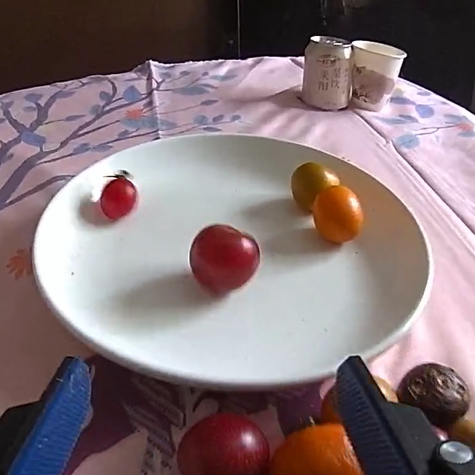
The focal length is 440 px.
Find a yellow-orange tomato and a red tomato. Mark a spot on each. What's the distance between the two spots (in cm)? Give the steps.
Yellow-orange tomato: at (335, 210), depth ≈ 29.6 cm
Red tomato: at (224, 255), depth ≈ 25.1 cm
Gap across the image ≈ 8.4 cm
Depth gap = 29.6 - 25.1 = 4.5 cm
Straight-line distance = √(gap across the image² + depth gap²) = √(8.4² + 4.5²) = 9.5 cm
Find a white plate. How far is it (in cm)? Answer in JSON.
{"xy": [316, 304], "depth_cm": 26.4}
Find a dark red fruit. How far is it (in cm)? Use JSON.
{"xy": [224, 453], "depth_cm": 16.3}
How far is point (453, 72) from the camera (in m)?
1.344
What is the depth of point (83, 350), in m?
0.239
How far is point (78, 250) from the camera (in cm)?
28.9
